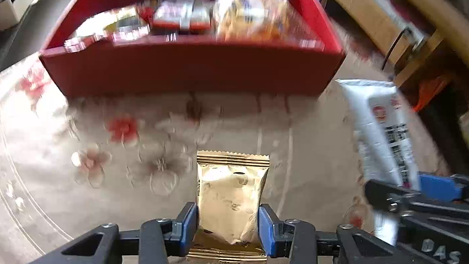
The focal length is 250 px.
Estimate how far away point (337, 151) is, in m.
0.229
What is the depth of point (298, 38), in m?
0.203
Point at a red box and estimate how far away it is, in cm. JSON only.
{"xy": [193, 63], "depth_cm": 19.6}
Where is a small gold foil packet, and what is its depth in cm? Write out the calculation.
Location: (232, 180)
Opposite edges: (226, 262), (236, 153)
Apparent size = √((236 − 226)² + (262 − 153)²) = 109 px
Actual size ≈ 6.7 cm
Distance = focal length × actual size / apparent size = 250 × 6.7 / 109 = 15.4 cm
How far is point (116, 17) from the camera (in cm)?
17.7
